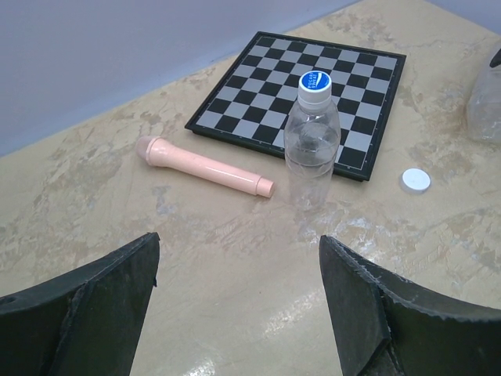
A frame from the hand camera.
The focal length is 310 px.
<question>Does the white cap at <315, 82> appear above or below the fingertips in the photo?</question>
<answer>Above.</answer>
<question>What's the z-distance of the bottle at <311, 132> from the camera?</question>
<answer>~30.5 centimeters.</answer>
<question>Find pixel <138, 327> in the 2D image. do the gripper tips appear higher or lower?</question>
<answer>Higher.</answer>
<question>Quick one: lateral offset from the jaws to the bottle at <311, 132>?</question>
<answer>Right 6.6 centimeters.</answer>
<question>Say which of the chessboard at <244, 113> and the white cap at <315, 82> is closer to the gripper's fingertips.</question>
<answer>The white cap.</answer>
